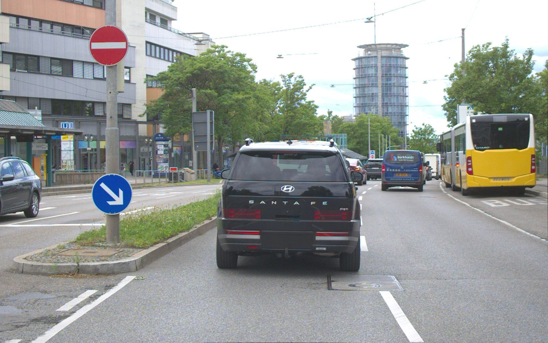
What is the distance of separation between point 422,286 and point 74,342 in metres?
5.06

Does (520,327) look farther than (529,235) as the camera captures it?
No

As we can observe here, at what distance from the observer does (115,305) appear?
9.94 metres

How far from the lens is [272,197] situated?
1160cm

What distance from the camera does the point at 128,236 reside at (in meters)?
14.7

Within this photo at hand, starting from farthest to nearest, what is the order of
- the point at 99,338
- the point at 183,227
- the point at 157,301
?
the point at 183,227 → the point at 157,301 → the point at 99,338

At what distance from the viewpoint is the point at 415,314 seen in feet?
31.6

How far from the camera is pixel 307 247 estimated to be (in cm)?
1169

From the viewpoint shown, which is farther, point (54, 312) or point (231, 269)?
point (231, 269)

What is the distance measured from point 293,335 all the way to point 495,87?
1813 inches

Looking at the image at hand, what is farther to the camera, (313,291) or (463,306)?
(313,291)

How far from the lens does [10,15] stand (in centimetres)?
7797

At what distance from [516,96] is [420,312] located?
44319 mm

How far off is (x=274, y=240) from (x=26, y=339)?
13.7 feet

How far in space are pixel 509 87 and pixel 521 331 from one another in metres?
47.2

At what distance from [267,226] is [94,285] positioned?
216 centimetres

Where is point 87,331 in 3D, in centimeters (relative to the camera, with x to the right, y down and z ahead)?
(-161, 142, 856)

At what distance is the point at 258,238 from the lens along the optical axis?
38.2 ft

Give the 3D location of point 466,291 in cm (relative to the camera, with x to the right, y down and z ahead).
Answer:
(227, 144, 1143)

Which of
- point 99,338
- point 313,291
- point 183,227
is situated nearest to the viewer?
point 99,338

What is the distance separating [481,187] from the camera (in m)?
36.2

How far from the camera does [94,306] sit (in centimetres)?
989

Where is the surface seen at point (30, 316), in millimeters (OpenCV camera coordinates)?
(-2302, 1406, 9318)
